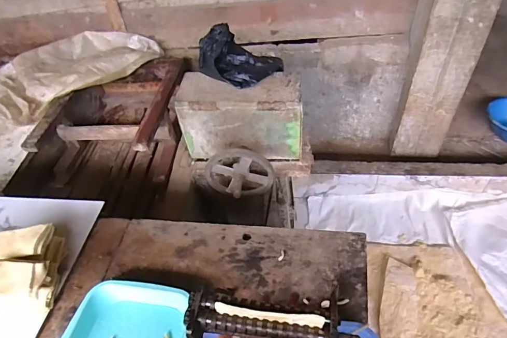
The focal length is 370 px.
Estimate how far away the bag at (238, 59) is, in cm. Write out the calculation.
Opposite edges: (212, 25), (283, 71)
Actual span ≈ 23.8 cm
Apparent span = √((283 − 212)² + (71 − 25)²) = 85 px
Depth = focal length × actual span / apparent span = 370 × 23.8 / 85 = 103.6 cm
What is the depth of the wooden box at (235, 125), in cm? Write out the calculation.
Opposite edges: (177, 118), (303, 118)
Actual span ≈ 37.6 cm
Apparent span = 303 − 177 = 126 px
Depth = focal length × actual span / apparent span = 370 × 37.6 / 126 = 110.4 cm
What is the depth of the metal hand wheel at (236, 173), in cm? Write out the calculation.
Opposite edges: (203, 173), (274, 173)
Actual span ≈ 20.7 cm
Apparent span = 274 − 203 = 71 px
Depth = focal length × actual span / apparent span = 370 × 20.7 / 71 = 107.9 cm
